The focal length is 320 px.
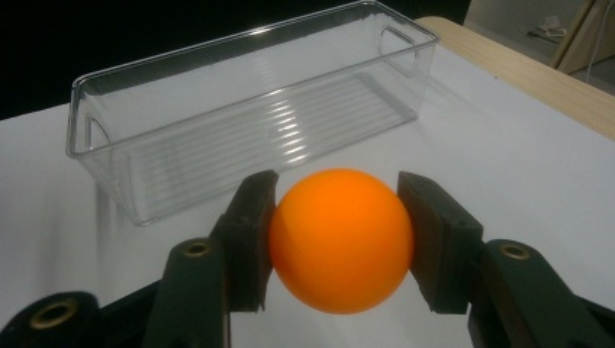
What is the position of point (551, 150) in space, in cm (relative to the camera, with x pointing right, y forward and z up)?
(19.5, 24.7, 2.0)

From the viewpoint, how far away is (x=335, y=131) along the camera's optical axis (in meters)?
0.253

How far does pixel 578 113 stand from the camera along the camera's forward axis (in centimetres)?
30.2

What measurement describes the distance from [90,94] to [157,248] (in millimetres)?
128

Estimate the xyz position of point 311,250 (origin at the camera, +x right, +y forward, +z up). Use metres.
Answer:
(0.001, 0.067, -0.016)

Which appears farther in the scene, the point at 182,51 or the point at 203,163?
the point at 182,51

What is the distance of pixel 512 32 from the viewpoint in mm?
1784

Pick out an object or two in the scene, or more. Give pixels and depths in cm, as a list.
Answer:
- orange ball [340,239]: 6.6 cm
- bin [253,108]: 20.2 cm

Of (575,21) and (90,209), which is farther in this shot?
(575,21)

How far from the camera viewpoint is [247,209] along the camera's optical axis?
0.068 meters

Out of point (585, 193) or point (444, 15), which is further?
point (444, 15)

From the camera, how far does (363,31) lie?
0.993 feet

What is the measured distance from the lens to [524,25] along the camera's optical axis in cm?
181.3

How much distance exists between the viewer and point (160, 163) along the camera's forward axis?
0.667 ft

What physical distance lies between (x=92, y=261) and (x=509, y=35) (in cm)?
220.6

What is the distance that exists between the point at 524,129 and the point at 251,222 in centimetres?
28.5

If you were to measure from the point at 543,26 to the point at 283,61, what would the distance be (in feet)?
7.043

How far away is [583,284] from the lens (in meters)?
0.177
